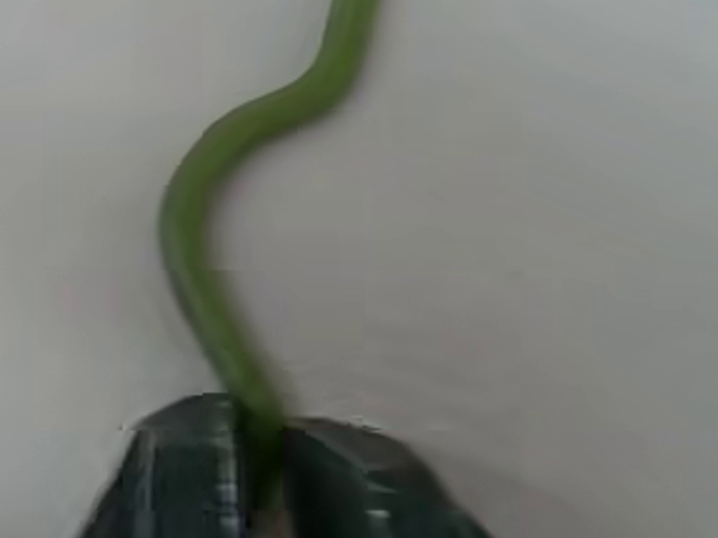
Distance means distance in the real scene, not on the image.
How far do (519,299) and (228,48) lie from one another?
4.2 centimetres

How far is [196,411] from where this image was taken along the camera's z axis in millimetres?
82

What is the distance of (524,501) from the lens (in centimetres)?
10.4

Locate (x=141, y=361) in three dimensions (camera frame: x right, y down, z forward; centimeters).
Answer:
(-2.3, 1.0, 10.2)

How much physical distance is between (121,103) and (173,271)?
0.021 m

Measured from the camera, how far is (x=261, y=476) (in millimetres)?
91

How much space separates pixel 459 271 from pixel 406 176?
0.012 metres

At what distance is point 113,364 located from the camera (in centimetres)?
10.1

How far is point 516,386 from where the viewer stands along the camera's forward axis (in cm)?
10.7

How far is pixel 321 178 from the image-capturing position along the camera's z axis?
10.8cm

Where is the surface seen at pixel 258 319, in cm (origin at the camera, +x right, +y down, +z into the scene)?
(-1.0, 0.5, 10.2)

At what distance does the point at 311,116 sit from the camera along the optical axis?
0.358 feet

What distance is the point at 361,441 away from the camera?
0.084 metres

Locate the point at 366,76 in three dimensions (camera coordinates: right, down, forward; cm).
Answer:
(0.0, -2.1, 11.1)

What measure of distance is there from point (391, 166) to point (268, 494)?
38 millimetres

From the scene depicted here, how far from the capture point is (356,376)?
10.4 centimetres
